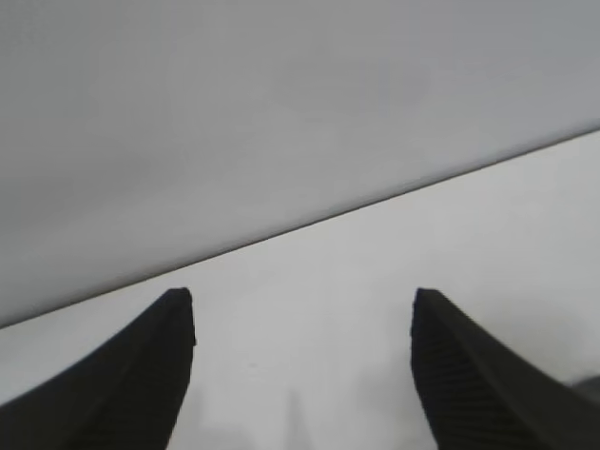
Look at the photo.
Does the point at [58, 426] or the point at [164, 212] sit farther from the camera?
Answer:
The point at [164, 212].
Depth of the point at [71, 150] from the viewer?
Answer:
296 millimetres.
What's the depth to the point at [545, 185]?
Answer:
441 millimetres.
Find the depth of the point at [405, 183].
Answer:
443 millimetres.
